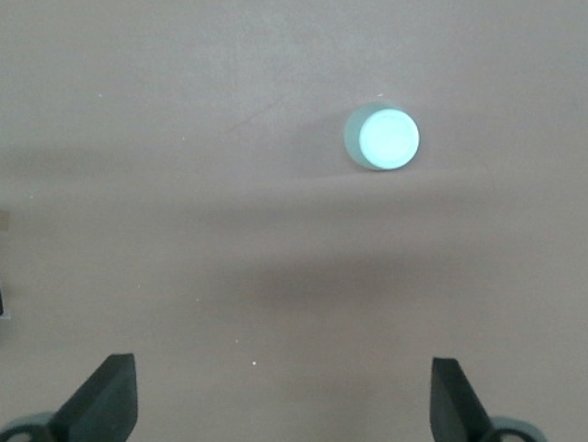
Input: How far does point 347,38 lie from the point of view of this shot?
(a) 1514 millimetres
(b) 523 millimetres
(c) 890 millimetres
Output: (b) 523 millimetres
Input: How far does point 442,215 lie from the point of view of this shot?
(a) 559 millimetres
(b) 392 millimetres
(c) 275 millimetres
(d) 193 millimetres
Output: (a) 559 millimetres
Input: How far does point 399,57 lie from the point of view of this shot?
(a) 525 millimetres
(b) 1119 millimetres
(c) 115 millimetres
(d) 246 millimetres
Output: (a) 525 millimetres
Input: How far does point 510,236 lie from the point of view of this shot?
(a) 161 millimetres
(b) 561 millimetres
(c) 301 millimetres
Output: (b) 561 millimetres
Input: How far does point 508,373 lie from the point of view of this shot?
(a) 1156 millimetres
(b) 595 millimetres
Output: (b) 595 millimetres
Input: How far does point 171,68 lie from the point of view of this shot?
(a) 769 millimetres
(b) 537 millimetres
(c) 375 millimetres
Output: (b) 537 millimetres
